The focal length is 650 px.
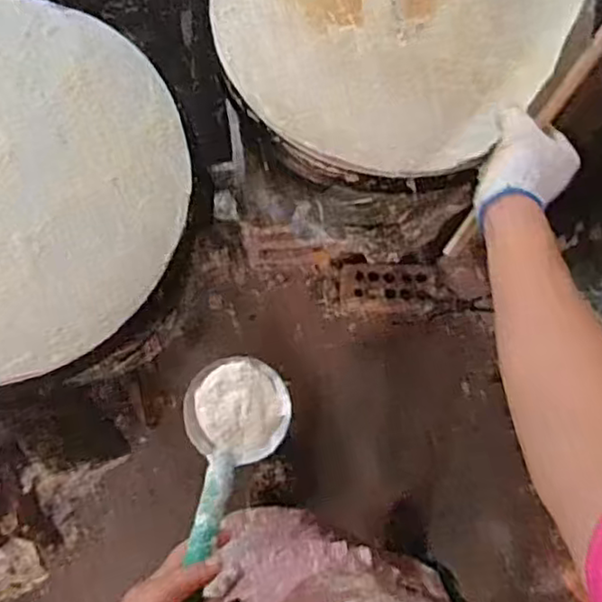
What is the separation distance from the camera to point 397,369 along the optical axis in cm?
129.1

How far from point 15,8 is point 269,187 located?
38.3 cm

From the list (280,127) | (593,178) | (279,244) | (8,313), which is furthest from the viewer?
(279,244)

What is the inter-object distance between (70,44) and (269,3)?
0.638 feet

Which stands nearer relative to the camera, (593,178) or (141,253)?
(141,253)

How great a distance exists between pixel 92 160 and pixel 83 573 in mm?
943

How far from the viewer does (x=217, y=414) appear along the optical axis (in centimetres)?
56.4

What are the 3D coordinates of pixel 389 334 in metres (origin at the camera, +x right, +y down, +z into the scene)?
(0.165, 0.059, 1.294)

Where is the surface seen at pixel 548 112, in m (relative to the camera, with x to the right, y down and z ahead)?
(0.217, -0.171, 0.587)

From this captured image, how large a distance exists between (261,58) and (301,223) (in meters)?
0.32

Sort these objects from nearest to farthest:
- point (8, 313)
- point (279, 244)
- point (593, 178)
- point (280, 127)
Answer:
point (8, 313)
point (280, 127)
point (593, 178)
point (279, 244)

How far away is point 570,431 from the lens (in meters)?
0.44

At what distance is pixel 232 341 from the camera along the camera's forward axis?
1.32m

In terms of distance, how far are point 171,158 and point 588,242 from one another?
0.51m

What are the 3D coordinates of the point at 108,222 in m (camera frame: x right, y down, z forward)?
(-0.173, -0.072, 0.564)

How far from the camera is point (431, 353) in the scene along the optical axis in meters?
1.29

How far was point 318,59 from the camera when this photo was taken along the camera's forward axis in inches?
23.97

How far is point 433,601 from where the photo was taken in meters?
0.64

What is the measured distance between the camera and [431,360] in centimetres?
129.1

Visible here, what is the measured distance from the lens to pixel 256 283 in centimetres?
132.0

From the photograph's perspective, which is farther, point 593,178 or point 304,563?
point 593,178

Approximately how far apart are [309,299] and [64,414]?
0.51 meters
